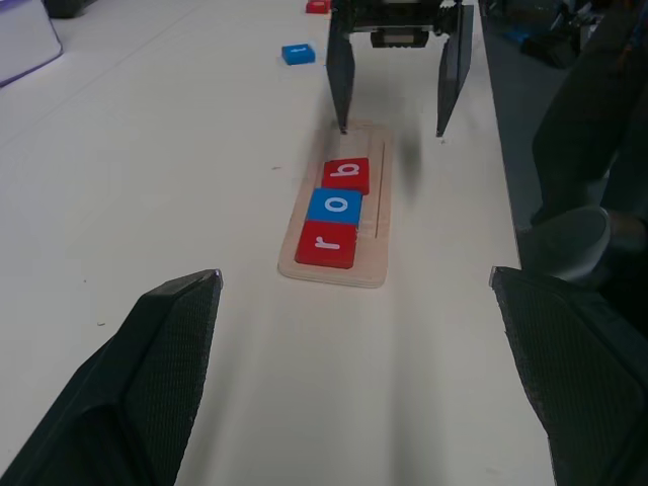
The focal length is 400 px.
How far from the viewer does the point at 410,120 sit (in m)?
0.342

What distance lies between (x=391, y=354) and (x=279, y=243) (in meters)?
0.096

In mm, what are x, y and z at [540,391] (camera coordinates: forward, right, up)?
(81, 44, -30)

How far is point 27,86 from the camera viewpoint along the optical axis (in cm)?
39.9

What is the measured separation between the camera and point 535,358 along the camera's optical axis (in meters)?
0.083

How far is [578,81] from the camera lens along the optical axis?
0.868 metres

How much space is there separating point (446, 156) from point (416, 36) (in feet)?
0.319

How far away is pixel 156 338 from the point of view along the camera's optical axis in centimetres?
6.7

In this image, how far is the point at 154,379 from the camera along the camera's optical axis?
0.216 ft

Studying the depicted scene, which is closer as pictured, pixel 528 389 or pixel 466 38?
pixel 528 389

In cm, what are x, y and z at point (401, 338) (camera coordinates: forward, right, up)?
(19.9, 3.8, -4.6)

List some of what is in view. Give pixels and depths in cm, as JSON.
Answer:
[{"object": "wooden tray", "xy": [370, 253], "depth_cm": 23.1}]

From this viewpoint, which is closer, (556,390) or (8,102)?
(556,390)

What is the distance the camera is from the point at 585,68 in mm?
849

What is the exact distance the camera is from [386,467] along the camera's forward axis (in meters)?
0.159

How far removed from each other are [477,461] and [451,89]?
18.9cm

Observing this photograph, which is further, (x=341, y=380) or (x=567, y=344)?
(x=341, y=380)

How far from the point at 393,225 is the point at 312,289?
7.2cm
